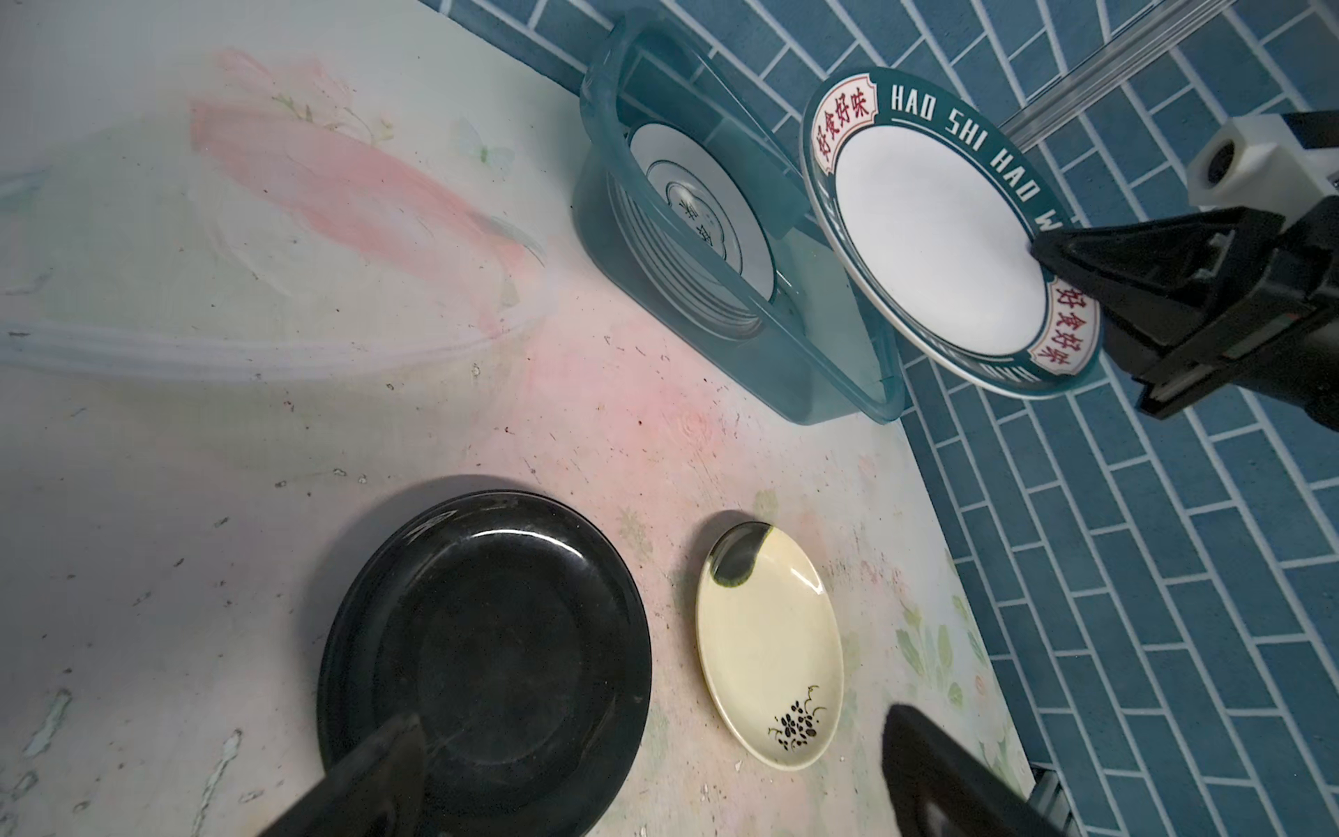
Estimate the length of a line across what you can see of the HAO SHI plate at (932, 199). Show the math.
True size ≈ 17.8 cm
Edge pixels: (828, 85), (1078, 384)
Size in the image = √((1078 - 828)² + (384 - 85)²) = 390 px
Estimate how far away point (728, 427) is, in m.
0.401
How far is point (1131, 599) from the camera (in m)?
0.543
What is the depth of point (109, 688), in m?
0.149
